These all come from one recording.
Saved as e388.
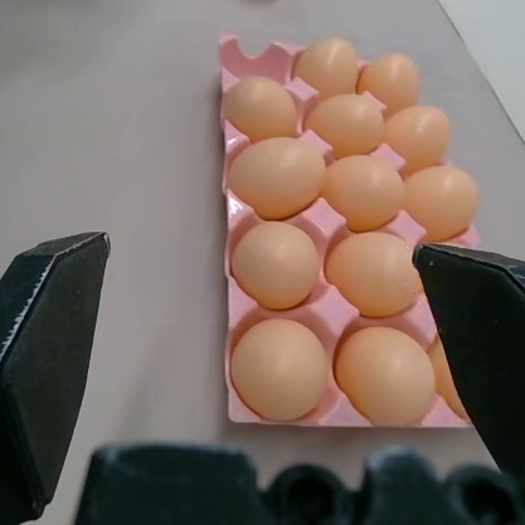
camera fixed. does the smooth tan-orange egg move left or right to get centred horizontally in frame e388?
left
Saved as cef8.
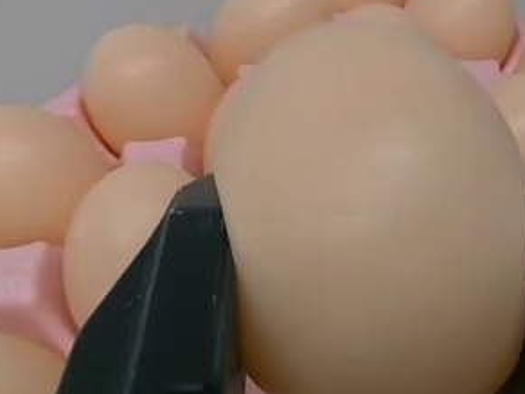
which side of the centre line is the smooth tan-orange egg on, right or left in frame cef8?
left
